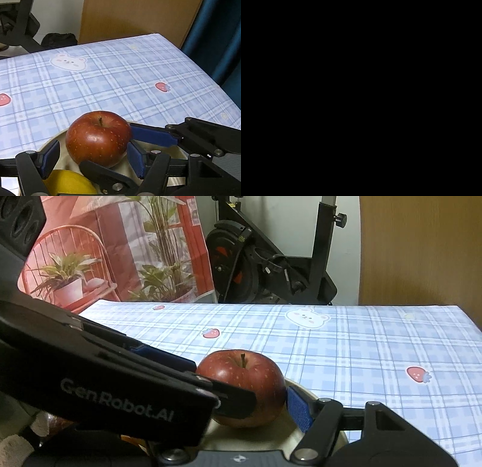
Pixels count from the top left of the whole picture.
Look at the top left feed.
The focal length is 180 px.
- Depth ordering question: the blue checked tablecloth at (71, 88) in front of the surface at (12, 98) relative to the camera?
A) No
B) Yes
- A) No
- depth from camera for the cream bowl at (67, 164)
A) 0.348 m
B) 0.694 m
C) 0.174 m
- C) 0.174 m
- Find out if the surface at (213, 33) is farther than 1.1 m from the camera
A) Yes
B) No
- B) No
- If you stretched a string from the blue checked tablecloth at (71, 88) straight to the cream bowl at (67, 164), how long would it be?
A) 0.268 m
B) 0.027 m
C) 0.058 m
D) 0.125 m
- D) 0.125 m
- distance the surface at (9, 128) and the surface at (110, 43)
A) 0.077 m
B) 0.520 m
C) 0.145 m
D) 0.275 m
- D) 0.275 m
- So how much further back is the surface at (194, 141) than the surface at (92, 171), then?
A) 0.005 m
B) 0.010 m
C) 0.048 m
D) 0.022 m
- C) 0.048 m
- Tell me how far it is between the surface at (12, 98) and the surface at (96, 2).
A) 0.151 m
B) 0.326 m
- B) 0.326 m
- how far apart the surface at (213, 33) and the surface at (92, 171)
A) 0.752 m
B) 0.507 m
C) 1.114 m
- B) 0.507 m
